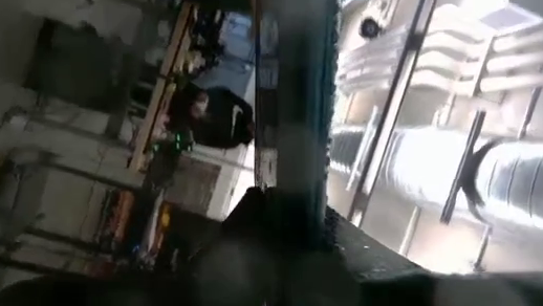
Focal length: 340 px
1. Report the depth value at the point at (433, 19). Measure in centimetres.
The distance from the camera to the point at (433, 19) is 244.6 centimetres.
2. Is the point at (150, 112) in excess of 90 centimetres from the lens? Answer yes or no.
Yes
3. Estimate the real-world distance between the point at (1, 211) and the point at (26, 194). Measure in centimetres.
The vector from the point at (1, 211) to the point at (26, 194) has a length of 21.5 centimetres.
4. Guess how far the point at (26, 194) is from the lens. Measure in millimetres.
The point at (26, 194) lies at roughly 2315 millimetres from the camera.
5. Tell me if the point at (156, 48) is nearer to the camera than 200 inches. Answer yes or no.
Yes
